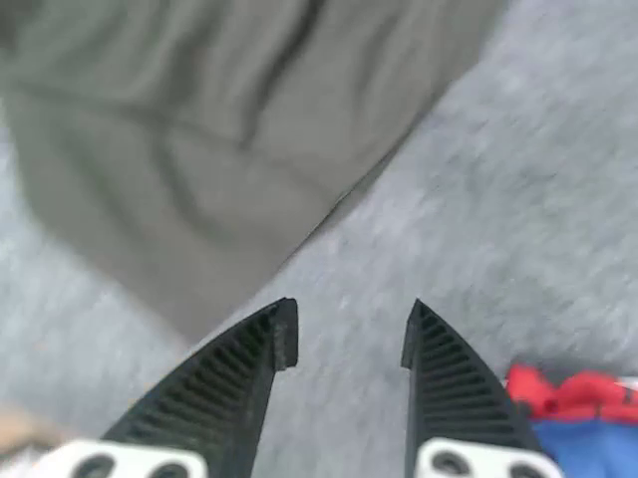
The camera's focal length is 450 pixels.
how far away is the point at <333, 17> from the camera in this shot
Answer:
The point at <333, 17> sits about 18.7 cm away.
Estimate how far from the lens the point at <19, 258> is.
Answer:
The depth is 21.3 cm.
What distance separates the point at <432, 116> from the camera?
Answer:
I'd estimate 20.3 cm.
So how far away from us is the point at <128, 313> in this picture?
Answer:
It's about 22.6 cm away.
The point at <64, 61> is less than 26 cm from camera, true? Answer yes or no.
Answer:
Yes.
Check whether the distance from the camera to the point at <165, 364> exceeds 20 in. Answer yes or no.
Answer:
No.
